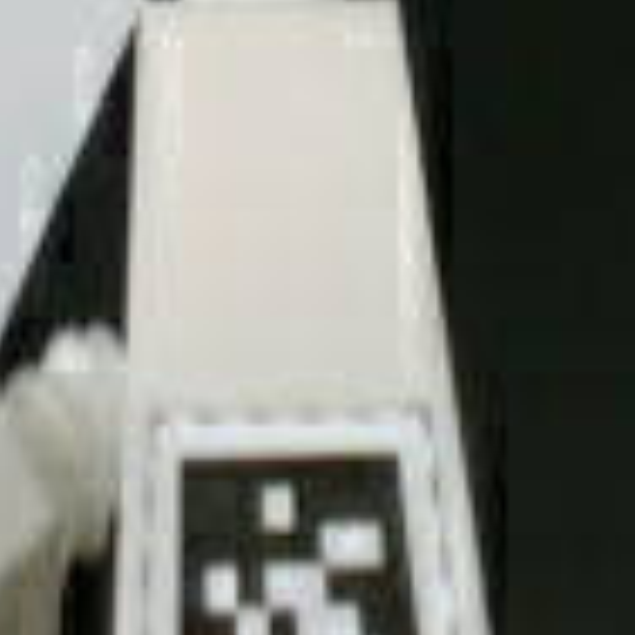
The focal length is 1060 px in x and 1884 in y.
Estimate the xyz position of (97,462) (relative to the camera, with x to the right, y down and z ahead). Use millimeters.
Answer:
(-40, 15, 191)

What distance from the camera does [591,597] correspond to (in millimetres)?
228

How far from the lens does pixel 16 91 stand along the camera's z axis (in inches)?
10.21

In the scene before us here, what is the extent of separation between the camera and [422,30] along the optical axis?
30.4cm

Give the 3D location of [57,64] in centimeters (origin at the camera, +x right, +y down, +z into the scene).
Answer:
(-6.6, -3.6, 26.7)

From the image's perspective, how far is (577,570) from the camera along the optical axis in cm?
23.1

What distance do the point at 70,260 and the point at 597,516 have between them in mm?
122

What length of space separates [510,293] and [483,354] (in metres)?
0.016

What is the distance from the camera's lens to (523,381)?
9.91 inches

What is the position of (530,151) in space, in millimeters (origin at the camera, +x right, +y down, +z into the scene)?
(56, -25, 289)

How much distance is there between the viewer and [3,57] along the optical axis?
26.4 cm

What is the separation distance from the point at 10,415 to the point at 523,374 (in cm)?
12.2

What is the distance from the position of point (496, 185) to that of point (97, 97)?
0.103m

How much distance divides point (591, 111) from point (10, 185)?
0.521 feet

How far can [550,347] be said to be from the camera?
25.8 cm

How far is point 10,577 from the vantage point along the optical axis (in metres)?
0.168

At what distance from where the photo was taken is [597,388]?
0.256m
